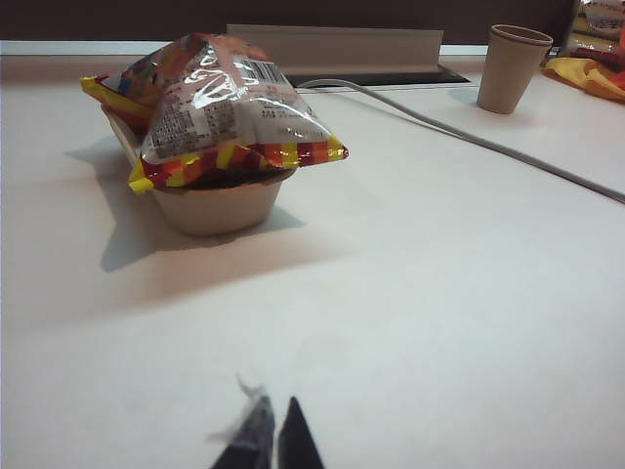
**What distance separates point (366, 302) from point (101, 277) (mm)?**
170 mm

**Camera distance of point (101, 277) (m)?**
0.281 m

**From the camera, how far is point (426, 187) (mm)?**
427 mm

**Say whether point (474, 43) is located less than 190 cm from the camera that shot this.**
yes

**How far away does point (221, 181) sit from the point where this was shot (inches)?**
11.5 in

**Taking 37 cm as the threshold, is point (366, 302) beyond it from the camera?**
no

